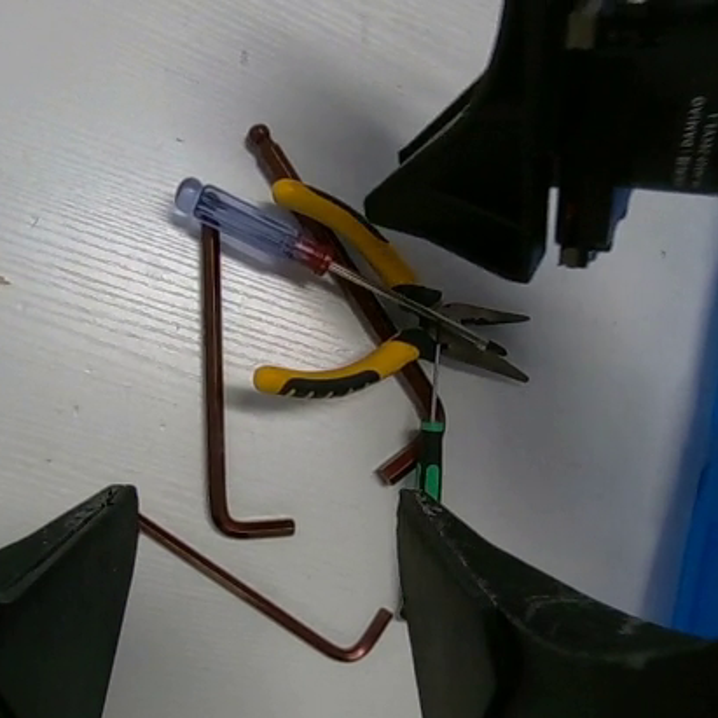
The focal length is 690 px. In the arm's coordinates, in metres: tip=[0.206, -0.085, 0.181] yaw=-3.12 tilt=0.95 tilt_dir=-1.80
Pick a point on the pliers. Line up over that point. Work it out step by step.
Pliers: at (416, 341)
Going straight down, the gripper lands at: (156, 469)
Gap right in the picture: about 0.118 m
Gap up in the picture: about 0.060 m
Picture right, in the arm's axes = (cos(yaw), sin(yaw)) = (cos(-3.12), sin(-3.12)) = (-1.000, -0.022)
Picture up, in the arm's axes = (-sin(yaw), cos(yaw)) = (0.022, -1.000)
Move = gap right * picture right + gap up * picture up = 0.118 * (-1.000, -0.022) + 0.060 * (0.022, -1.000) = (-0.117, -0.063) m
Goal = tip + move = (0.206, -0.085) + (-0.117, -0.063) = (0.089, -0.148) m
Length of the move = sqrt((-0.117)^2 + (-0.063)^2) = 0.133 m
Lined up before the move (within 0.02 m)? 0.133 >= 0.02, so no
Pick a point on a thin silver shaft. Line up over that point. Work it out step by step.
Thin silver shaft: at (334, 269)
Going straight down, the gripper lands at: (156, 469)
Gap right in the picture: about 0.078 m
Gap up in the picture: about 0.092 m
Picture right, in the arm's axes = (cos(yaw), sin(yaw)) = (cos(-3.12), sin(-3.12)) = (-1.000, -0.022)
Picture up, in the arm's axes = (-sin(yaw), cos(yaw)) = (0.022, -1.000)
Move = gap right * picture right + gap up * picture up = 0.078 * (-1.000, -0.022) + 0.092 * (0.022, -1.000) = (-0.076, -0.094) m
Goal = tip + move = (0.206, -0.085) + (-0.076, -0.094) = (0.130, -0.179) m
Length of the move = sqrt((-0.076)^2 + (-0.094)^2) = 0.121 m
Lined up before the move (within 0.02 m)? 0.121 >= 0.02, so no
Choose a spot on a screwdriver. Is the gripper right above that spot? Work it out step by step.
Screwdriver: at (241, 222)
Going straight down, the gripper lands at: (156, 469)
Gap right in the picture: about 0.034 m
Gap up in the picture: about 0.109 m
Picture right, in the arm's axes = (cos(yaw), sin(yaw)) = (cos(-3.12), sin(-3.12)) = (-1.000, -0.022)
Picture up, in the arm's axes = (-sin(yaw), cos(yaw)) = (0.022, -1.000)
Move = gap right * picture right + gap up * picture up = 0.034 * (-1.000, -0.022) + 0.109 * (0.022, -1.000) = (-0.032, -0.110) m
Goal = tip + move = (0.206, -0.085) + (-0.032, -0.110) = (0.174, -0.195) m
Length of the move = sqrt((-0.032)^2 + (-0.110)^2) = 0.115 m
Lined up (within 0.02 m)? 0.115 >= 0.02, so no
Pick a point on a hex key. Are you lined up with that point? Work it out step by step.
Hex key: at (343, 654)
Going straight down, the gripper lands at: (156, 469)
Gap right in the picture: about 0.091 m
Gap up in the picture: about -0.092 m
Picture right, in the arm's axes = (cos(yaw), sin(yaw)) = (cos(-3.12), sin(-3.12)) = (-1.000, -0.022)
Picture up, in the arm's axes = (-sin(yaw), cos(yaw)) = (0.022, -1.000)
Move = gap right * picture right + gap up * picture up = 0.091 * (-1.000, -0.022) + (-0.092) * (0.022, -1.000) = (-0.093, 0.090) m
Goal = tip + move = (0.206, -0.085) + (-0.093, 0.090) = (0.113, 0.005) m
Length of the move = sqrt((-0.093)^2 + 0.090^2) = 0.129 m
Lined up (within 0.02 m)? 0.129 >= 0.02, so no
